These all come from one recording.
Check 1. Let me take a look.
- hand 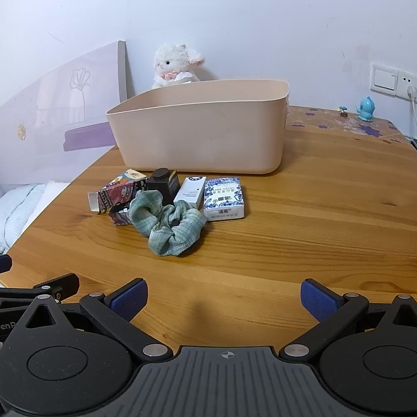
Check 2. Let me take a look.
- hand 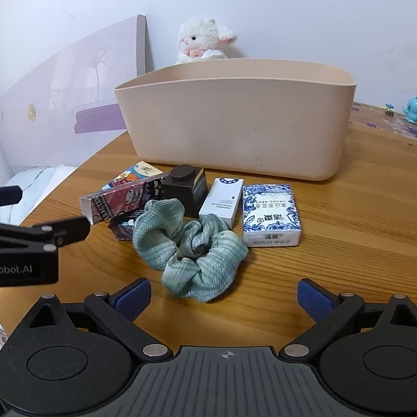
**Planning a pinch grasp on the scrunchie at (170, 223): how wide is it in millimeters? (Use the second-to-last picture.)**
81 millimeters

